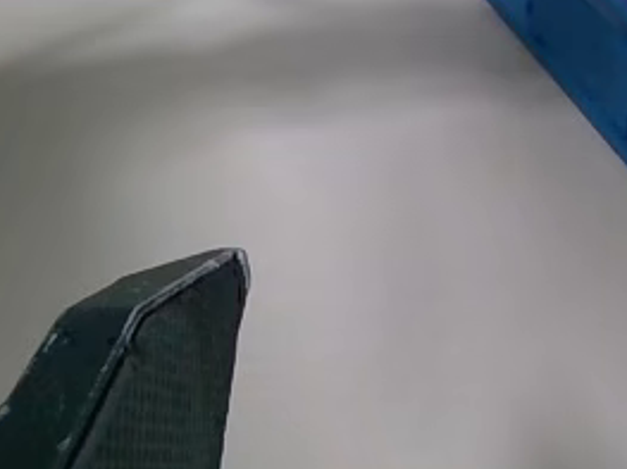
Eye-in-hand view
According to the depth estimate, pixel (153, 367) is 7.7 cm from the camera.
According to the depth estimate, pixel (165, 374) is 7.9 cm from the camera.
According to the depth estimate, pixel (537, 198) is 26.4 cm from the camera.
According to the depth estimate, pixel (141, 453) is 7.4 cm from the camera.
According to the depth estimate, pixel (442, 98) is 30.1 cm from the camera.
